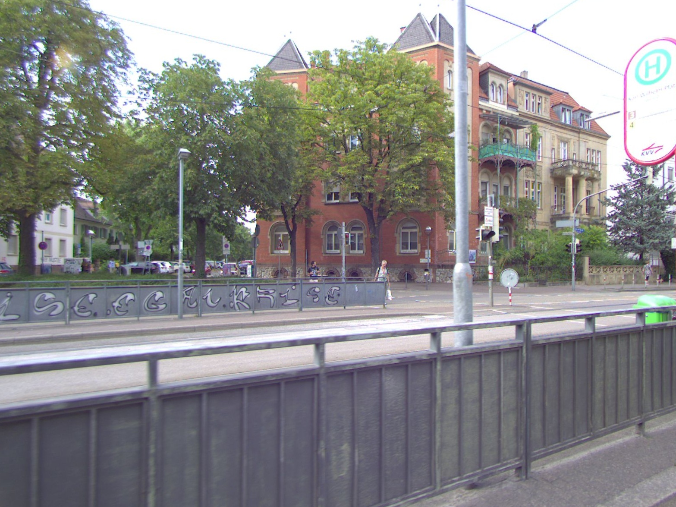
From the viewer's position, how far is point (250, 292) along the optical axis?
11.7 m

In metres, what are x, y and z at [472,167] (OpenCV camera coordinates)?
(10.43, -6.41, 32.72)

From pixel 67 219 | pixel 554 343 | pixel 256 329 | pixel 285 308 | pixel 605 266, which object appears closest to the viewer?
pixel 554 343

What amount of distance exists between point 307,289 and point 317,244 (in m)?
22.6

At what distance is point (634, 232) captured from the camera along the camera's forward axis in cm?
3435

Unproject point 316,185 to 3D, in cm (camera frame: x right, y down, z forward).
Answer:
(-174, -542, 3520)

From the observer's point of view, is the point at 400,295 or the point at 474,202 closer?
the point at 400,295

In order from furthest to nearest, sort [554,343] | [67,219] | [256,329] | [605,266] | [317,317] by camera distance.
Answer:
[67,219] → [605,266] → [317,317] → [256,329] → [554,343]

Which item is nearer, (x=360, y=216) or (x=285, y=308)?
(x=285, y=308)

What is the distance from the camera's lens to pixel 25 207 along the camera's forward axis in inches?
697

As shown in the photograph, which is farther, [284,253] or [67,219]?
[67,219]

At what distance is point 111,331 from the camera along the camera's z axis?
8233 millimetres

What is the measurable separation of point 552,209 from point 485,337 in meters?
34.7

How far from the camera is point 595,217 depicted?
126 ft

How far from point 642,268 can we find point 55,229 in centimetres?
5271

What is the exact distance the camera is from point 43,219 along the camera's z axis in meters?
40.8

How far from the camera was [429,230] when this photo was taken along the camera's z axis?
3093 cm

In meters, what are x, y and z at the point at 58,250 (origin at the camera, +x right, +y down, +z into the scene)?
(-28.32, -0.35, 43.76)

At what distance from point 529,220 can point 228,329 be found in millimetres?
33752

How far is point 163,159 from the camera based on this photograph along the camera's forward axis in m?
18.7

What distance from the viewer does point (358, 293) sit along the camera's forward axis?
43.5 feet

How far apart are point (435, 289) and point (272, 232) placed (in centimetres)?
1783

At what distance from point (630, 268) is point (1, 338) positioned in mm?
39255
